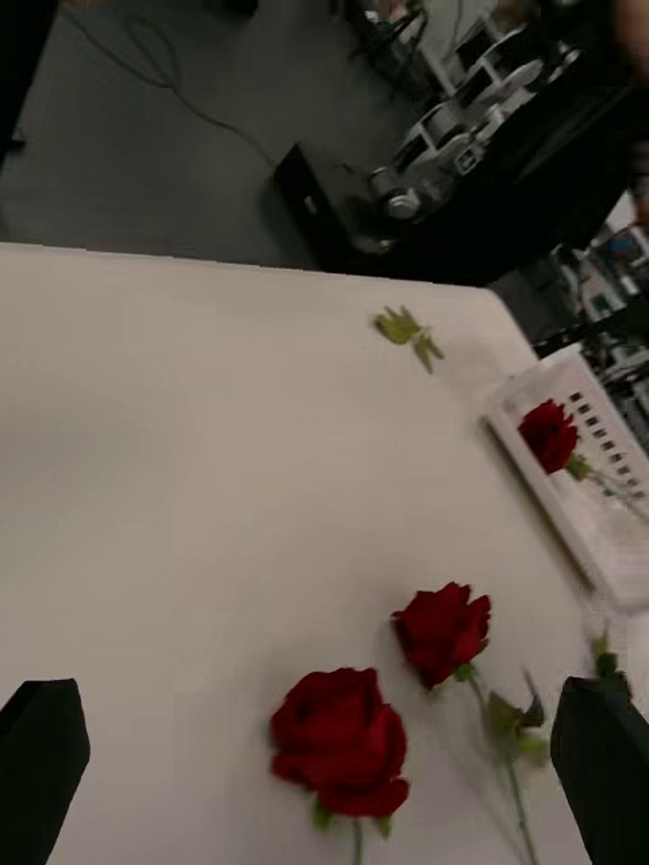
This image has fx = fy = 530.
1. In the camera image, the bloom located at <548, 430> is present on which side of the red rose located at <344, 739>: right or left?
right
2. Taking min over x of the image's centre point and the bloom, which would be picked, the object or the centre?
the centre
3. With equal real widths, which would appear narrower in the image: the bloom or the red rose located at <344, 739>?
the bloom
